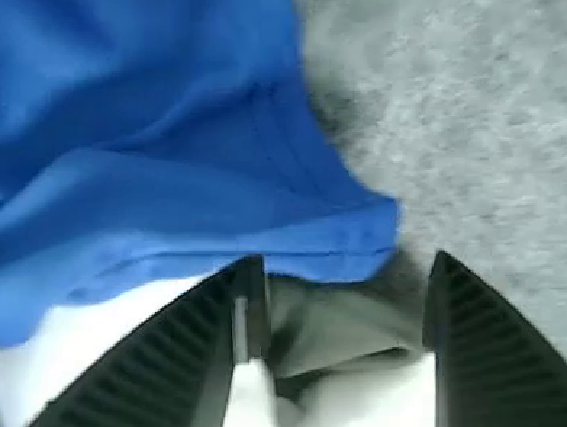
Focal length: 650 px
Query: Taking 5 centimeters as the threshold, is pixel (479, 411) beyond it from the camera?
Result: Yes
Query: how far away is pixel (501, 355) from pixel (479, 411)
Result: 1.4 centimeters
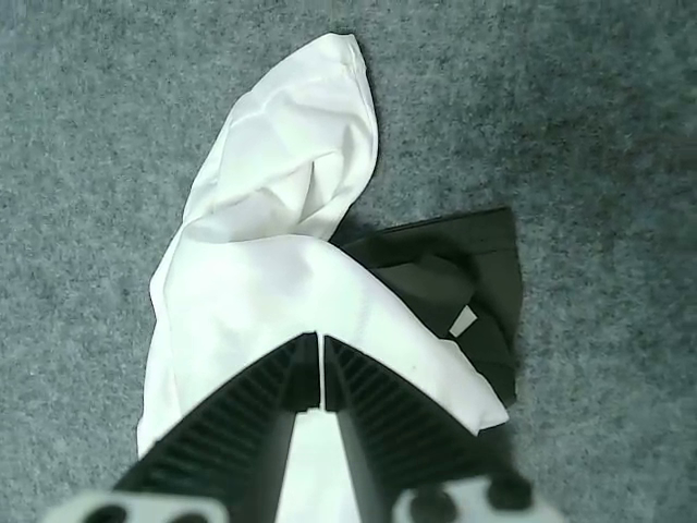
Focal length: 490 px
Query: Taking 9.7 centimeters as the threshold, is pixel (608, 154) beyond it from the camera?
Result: Yes
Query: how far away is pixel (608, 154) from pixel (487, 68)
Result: 6.6 centimeters
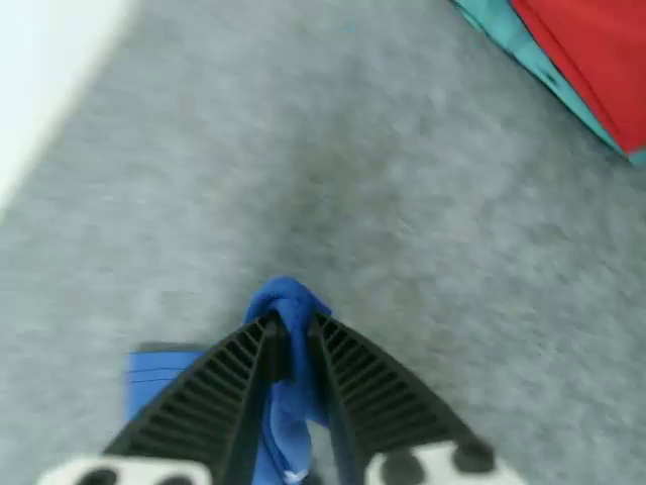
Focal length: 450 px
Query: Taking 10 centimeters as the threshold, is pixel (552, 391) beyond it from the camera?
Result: Yes
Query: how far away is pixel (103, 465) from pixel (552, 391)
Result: 23.8 centimeters
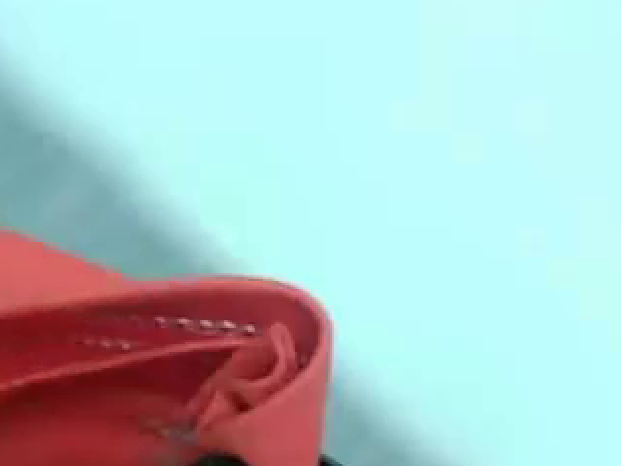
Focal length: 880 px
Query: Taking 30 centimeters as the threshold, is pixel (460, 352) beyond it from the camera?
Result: Yes
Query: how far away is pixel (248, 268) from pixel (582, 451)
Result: 24.7 centimeters
